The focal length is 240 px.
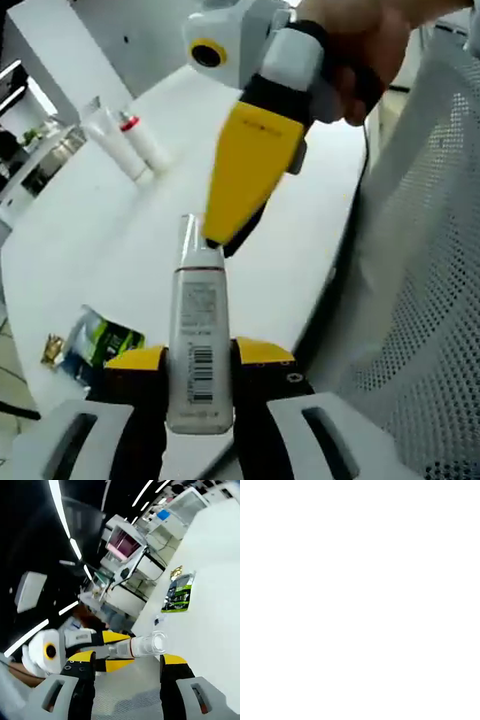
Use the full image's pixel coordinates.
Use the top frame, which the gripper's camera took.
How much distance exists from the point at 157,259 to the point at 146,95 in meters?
1.110

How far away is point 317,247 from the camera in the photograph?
0.264 metres

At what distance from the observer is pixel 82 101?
2.022 metres

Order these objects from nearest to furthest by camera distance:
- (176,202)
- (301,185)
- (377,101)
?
(377,101), (301,185), (176,202)

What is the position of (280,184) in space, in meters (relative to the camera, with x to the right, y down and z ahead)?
(0.059, -0.078, 0.338)

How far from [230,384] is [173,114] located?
0.775 metres

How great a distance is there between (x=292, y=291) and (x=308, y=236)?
0.069 metres

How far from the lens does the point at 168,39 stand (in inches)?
85.20

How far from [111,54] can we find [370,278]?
406.2 cm

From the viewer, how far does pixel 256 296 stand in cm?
25.4

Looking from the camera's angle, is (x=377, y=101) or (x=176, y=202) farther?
(x=176, y=202)

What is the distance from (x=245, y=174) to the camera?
0.093m

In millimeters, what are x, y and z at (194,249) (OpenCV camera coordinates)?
(-23, 5, 125)

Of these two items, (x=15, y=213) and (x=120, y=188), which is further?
(x=15, y=213)

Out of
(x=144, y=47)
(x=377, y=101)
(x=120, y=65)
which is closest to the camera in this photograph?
(x=377, y=101)

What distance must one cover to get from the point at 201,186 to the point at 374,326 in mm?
326

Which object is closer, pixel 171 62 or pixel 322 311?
pixel 322 311

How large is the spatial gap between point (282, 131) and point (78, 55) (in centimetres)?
323.1

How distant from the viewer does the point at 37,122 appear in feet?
12.044

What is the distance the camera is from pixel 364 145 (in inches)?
13.04

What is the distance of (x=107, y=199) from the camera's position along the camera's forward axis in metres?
0.495

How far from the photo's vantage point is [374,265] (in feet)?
0.738

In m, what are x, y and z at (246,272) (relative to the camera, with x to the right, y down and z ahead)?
(0.008, 0.037, 0.275)
